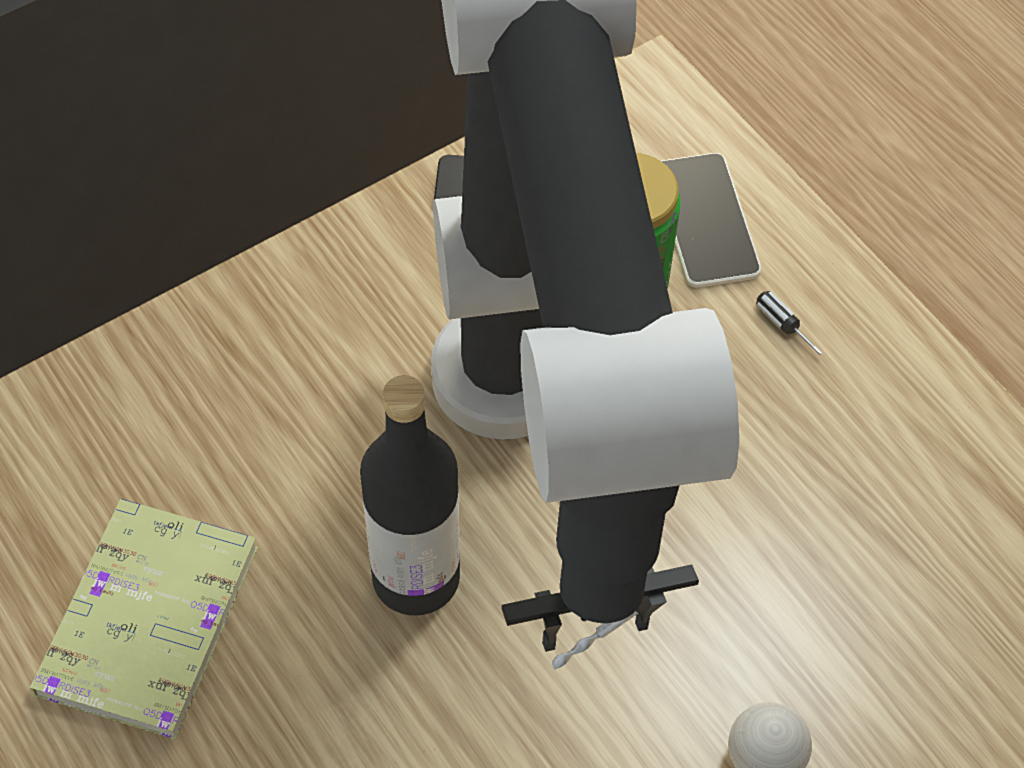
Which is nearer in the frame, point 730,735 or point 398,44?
point 730,735

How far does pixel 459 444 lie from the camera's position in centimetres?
165.6

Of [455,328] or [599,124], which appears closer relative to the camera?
[599,124]

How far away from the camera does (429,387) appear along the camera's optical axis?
1687mm

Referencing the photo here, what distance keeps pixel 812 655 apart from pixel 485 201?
49.4 centimetres

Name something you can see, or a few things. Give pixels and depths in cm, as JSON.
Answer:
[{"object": "screwdriver", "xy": [781, 315], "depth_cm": 171.2}, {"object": "bottle", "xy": [411, 506], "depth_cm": 140.5}]

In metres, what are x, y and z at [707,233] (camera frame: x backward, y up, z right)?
(-1.774, 0.145, 0.188)

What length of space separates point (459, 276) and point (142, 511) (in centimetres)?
36.1

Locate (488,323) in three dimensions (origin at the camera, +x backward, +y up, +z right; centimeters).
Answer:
(-155.0, 5.1, -2.0)

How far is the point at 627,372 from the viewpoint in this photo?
102.5cm

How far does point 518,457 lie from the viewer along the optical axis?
1.65 metres

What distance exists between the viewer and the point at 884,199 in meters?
2.65

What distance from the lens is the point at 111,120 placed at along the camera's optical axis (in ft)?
6.16

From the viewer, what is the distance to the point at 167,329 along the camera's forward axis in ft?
5.63

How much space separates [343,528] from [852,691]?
45.7 cm

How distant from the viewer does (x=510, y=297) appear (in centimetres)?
149.3

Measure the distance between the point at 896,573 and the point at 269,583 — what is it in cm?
54.2

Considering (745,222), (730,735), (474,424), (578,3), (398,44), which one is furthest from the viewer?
(398,44)
